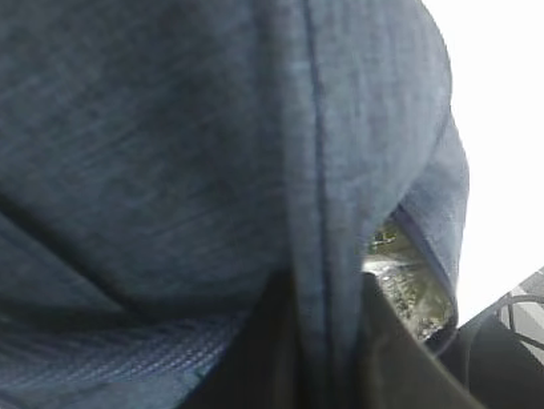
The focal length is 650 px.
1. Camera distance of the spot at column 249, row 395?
about 0.082 meters
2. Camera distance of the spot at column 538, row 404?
about 0.621 meters
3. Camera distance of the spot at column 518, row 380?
about 0.626 meters
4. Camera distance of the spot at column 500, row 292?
about 0.382 meters
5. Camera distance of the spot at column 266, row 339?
about 0.096 meters
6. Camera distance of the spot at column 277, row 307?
about 0.105 meters
